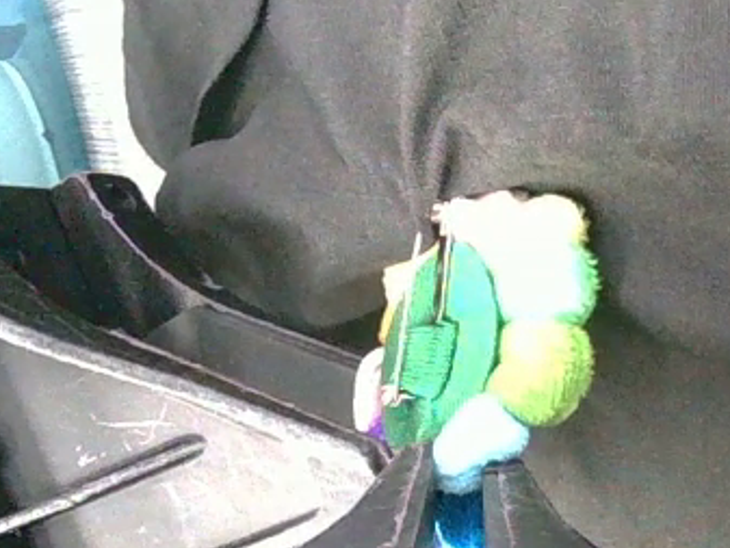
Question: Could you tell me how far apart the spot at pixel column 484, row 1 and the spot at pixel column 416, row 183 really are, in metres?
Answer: 0.036 m

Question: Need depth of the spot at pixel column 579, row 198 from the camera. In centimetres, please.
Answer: 14.7 cm

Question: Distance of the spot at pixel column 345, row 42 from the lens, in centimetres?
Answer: 18.6 cm

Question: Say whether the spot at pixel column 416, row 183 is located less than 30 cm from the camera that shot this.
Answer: Yes

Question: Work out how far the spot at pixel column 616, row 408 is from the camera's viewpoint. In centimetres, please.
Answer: 15.2 cm

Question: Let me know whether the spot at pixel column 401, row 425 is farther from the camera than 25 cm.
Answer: No

